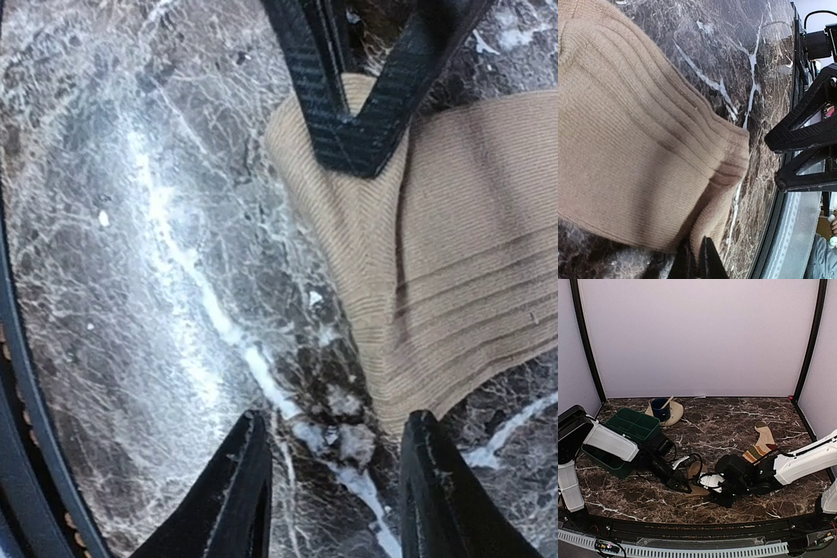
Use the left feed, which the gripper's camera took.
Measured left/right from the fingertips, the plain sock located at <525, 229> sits six centimetres right.
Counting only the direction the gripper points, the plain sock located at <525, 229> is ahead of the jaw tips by six centimetres.
